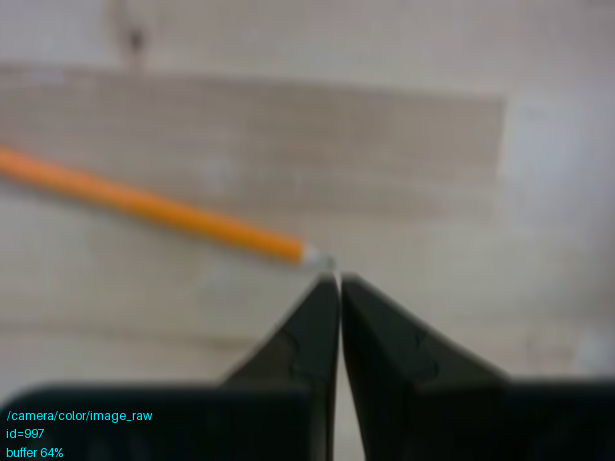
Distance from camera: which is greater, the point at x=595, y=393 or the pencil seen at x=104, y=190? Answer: pencil seen at x=104, y=190
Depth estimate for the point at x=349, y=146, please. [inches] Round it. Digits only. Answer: 6
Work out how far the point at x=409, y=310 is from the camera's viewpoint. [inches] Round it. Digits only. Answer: 6
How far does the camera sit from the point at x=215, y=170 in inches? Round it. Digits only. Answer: 6
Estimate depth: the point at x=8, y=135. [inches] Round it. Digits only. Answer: 5
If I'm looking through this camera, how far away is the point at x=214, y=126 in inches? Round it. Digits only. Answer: 5
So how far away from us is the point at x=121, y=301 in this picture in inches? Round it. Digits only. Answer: 6
